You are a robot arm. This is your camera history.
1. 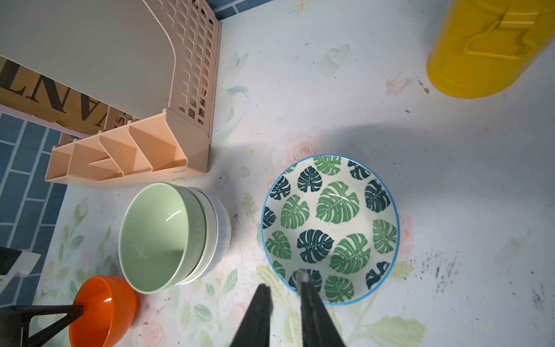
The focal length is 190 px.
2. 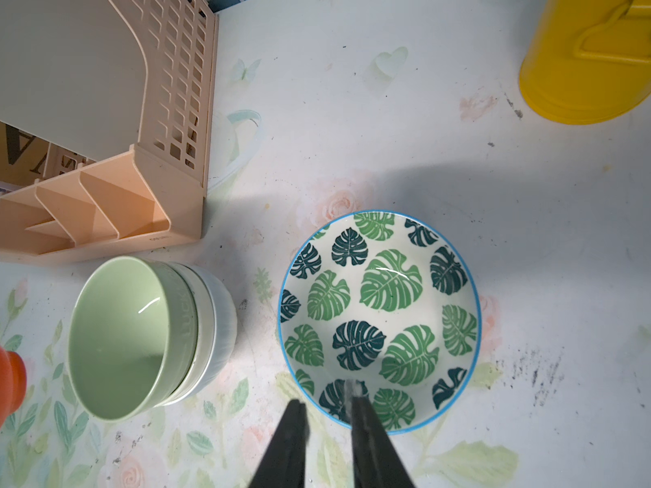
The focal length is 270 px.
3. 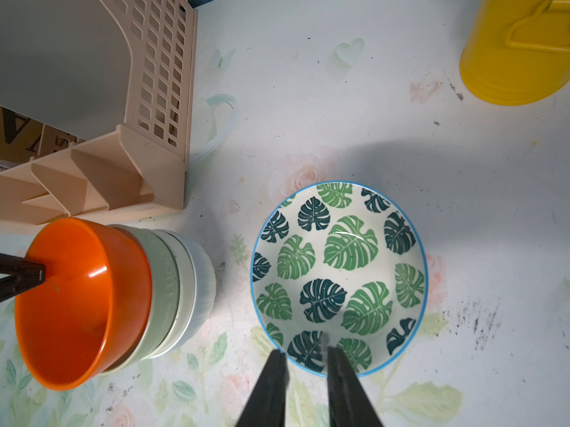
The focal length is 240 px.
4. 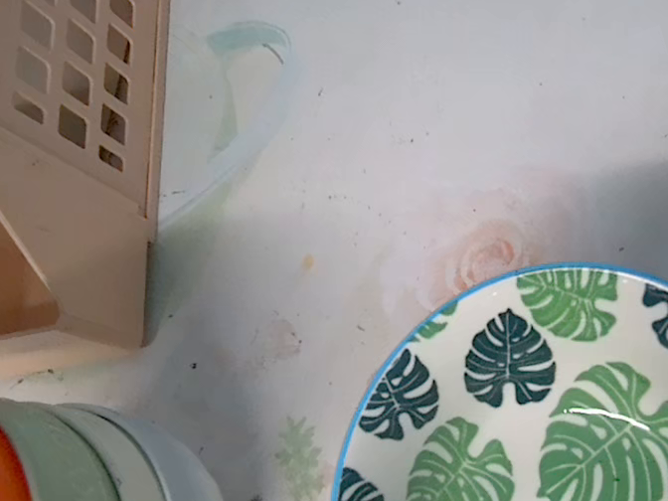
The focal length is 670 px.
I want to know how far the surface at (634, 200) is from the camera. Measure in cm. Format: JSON {"result_cm": 25.2}
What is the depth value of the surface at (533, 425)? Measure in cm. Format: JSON {"result_cm": 20.1}
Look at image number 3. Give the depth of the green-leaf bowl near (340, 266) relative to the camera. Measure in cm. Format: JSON {"result_cm": 21.0}
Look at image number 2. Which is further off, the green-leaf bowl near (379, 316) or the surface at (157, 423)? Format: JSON {"result": "surface at (157, 423)"}
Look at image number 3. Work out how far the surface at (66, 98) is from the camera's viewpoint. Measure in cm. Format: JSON {"result_cm": 28.5}
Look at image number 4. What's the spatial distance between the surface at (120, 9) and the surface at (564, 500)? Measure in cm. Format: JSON {"result_cm": 32.1}
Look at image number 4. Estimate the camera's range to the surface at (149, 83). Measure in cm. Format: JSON {"result_cm": 40.0}
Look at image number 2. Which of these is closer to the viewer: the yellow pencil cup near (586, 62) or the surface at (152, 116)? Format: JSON {"result": "yellow pencil cup near (586, 62)"}
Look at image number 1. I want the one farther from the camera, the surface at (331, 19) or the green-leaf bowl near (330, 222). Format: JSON {"result": "surface at (331, 19)"}
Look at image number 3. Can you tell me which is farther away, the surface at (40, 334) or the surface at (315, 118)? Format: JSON {"result": "surface at (315, 118)"}
